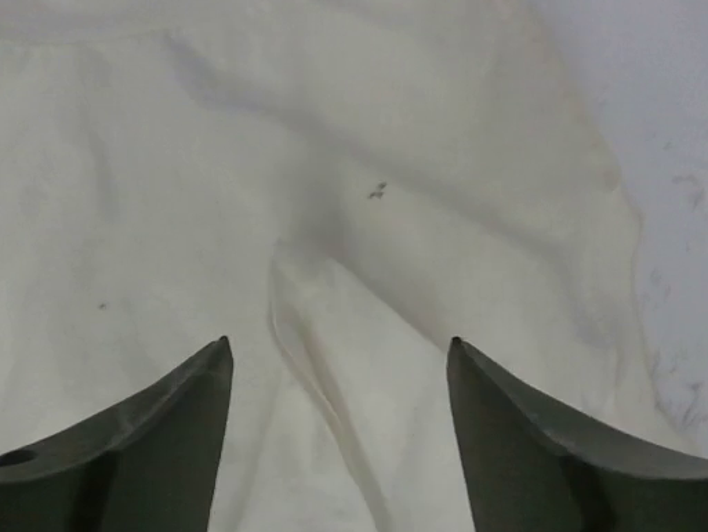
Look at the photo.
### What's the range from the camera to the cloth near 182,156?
Around 24.5 centimeters.

